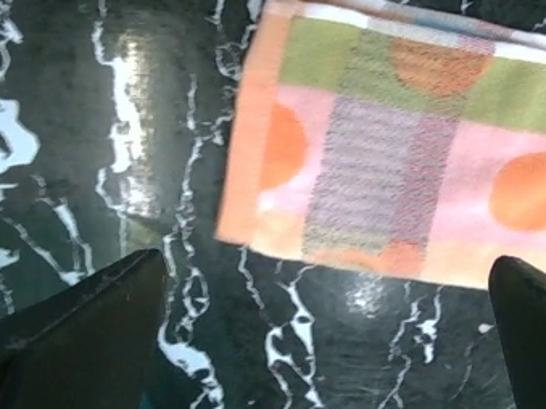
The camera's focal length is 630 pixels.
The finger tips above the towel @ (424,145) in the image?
no
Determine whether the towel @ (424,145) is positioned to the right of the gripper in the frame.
yes
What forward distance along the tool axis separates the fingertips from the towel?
around 12.3 centimeters
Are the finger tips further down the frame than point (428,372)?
no
